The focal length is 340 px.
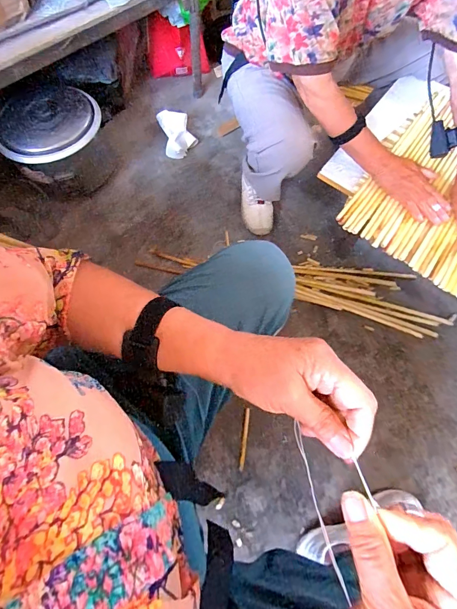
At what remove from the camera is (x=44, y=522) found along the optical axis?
22.0 cm

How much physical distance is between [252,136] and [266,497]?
2.474 feet

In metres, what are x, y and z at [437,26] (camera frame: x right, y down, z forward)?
(0.391, -0.519, 0.546)

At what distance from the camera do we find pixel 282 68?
553mm

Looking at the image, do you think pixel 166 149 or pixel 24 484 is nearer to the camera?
pixel 24 484

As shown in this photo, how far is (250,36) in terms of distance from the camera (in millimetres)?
639

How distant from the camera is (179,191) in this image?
102.3cm

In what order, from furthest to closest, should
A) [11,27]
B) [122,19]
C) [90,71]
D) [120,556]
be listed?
[90,71], [122,19], [11,27], [120,556]

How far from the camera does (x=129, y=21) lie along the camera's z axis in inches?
28.36

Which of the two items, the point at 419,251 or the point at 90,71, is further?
the point at 90,71

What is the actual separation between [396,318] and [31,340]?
0.887 metres

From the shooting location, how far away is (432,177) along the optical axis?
2.218 ft

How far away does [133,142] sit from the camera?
103.8 cm

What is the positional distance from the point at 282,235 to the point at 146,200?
430 millimetres

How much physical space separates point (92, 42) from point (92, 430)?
90.2cm

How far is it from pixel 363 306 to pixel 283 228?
0.299 m

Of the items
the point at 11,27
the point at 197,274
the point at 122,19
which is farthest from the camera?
the point at 122,19

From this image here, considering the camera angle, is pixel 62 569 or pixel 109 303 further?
pixel 109 303

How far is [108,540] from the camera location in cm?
23.9

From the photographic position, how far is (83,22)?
2.210 feet

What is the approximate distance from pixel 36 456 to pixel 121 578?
0.083 metres

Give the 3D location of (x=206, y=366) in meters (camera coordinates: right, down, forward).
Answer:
(-0.020, 0.045, 0.300)

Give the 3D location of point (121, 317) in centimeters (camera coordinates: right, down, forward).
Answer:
(-10.4, 0.6, 33.4)
